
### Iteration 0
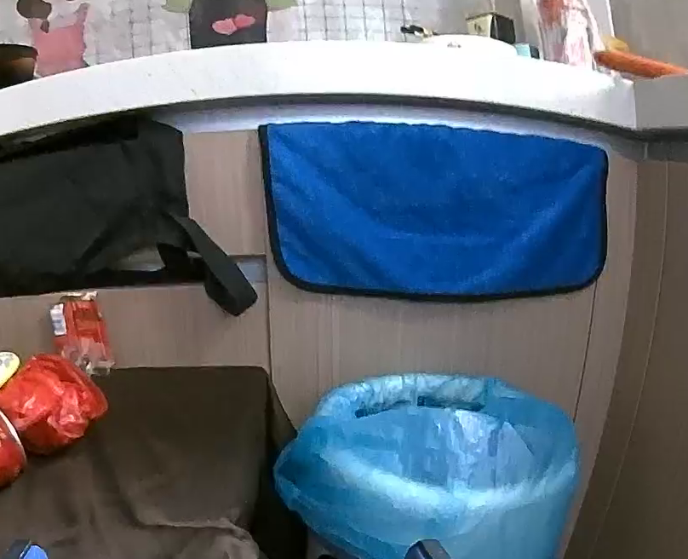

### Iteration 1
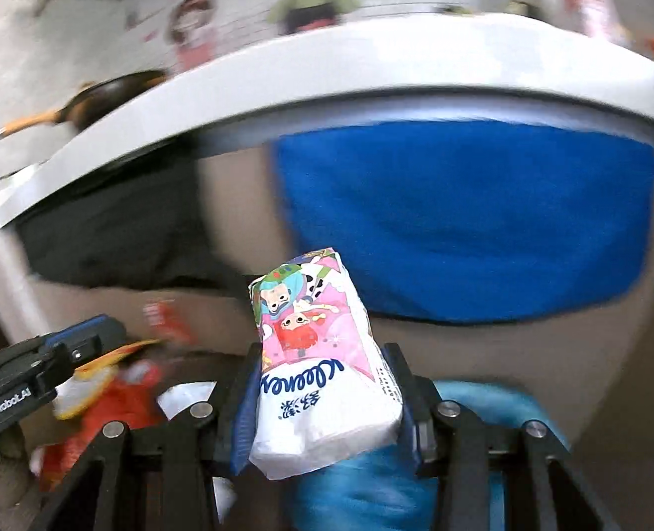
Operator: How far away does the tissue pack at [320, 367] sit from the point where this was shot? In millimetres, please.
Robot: approximately 100 mm
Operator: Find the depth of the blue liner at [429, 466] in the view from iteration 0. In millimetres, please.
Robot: approximately 337 mm
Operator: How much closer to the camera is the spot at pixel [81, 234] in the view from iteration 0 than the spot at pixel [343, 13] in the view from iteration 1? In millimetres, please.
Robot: 89 mm
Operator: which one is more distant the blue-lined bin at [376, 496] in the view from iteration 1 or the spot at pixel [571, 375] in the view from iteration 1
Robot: the spot at pixel [571, 375] in the view from iteration 1
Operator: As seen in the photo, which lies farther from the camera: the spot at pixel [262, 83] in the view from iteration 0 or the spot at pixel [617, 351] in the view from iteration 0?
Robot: the spot at pixel [617, 351] in the view from iteration 0
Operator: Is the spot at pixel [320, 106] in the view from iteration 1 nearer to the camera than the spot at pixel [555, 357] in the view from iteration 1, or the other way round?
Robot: the spot at pixel [320, 106] in the view from iteration 1
